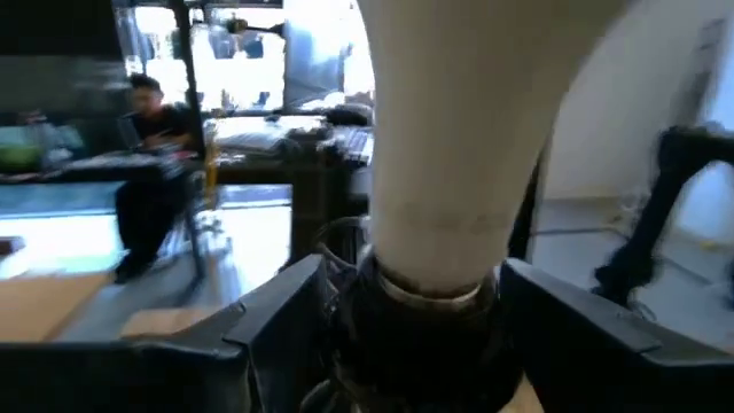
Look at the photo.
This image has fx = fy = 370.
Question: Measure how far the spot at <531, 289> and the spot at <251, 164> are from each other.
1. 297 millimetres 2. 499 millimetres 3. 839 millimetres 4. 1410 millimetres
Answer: 3.

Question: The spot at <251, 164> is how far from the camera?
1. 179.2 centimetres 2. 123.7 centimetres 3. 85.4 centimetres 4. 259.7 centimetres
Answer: 3.

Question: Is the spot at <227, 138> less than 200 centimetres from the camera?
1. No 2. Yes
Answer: 2.

